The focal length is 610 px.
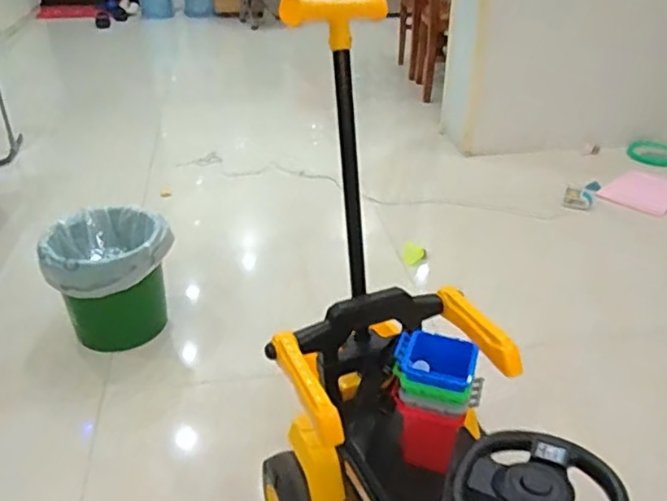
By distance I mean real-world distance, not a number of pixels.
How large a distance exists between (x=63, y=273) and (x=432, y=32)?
207.2cm

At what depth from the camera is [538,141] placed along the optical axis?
2407 mm

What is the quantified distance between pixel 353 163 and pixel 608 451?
2.958ft

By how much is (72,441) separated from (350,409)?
59.9 cm

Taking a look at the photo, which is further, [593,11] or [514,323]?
[593,11]

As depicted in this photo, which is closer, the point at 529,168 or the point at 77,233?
the point at 77,233

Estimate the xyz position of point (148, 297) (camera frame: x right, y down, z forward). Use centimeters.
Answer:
(-44.2, 11.2, 145.5)

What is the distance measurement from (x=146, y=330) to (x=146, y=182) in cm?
89.8

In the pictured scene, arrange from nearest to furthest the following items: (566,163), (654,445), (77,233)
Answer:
1. (654,445)
2. (77,233)
3. (566,163)

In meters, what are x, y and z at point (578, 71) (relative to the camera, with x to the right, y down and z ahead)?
(0.923, -0.672, 2.294)

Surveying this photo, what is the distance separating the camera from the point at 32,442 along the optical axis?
3.830 ft

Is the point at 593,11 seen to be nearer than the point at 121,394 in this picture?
No

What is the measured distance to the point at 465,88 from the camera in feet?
7.60

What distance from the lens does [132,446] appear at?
1180 millimetres

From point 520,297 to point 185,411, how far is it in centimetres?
93.3

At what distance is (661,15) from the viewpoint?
7.258 ft

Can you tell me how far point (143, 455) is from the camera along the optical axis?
115.9 cm

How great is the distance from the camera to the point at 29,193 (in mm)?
2118

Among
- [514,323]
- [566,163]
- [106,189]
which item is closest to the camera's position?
[514,323]

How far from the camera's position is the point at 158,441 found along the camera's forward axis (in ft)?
3.91

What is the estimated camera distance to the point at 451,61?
2.38 metres

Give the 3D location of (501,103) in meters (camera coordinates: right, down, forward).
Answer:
(0.639, -0.558, 2.316)

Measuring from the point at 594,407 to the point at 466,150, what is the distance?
50.24 inches
